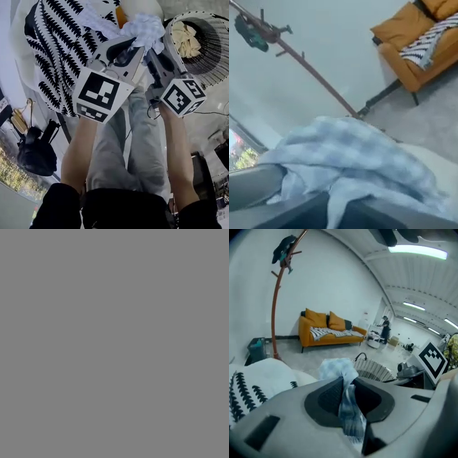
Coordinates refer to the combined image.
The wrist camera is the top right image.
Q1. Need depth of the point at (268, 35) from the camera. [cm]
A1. 64.3

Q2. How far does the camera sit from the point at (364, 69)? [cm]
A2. 157.4

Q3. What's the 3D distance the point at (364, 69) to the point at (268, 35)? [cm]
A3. 113.2

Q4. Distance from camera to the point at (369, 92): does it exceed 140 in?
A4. no

